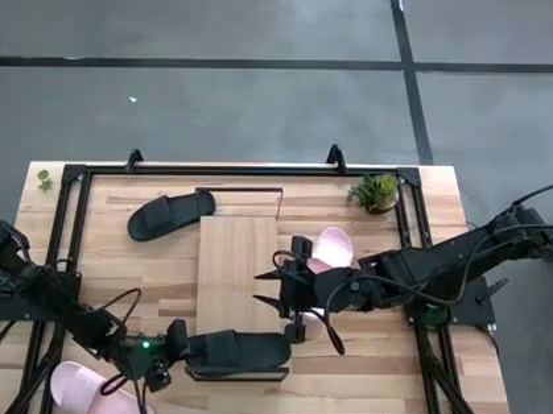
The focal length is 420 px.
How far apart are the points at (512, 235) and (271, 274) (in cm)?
37.4
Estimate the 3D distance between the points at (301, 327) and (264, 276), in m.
0.11
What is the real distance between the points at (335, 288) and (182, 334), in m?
0.37
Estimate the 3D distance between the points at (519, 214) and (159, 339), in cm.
70.2
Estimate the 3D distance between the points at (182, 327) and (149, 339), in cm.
8.0
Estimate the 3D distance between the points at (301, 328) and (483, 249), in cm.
30.1
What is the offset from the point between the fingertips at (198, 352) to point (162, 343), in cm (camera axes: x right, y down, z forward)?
-6.9, -3.7, -6.5
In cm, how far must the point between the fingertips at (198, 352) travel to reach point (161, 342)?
10.4
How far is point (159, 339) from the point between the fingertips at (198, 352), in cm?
10.8
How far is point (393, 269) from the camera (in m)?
0.63
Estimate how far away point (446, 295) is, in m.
0.88
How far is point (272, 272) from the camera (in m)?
0.74
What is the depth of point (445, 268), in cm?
62.7
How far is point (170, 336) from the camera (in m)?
0.85
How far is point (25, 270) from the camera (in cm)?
68.1
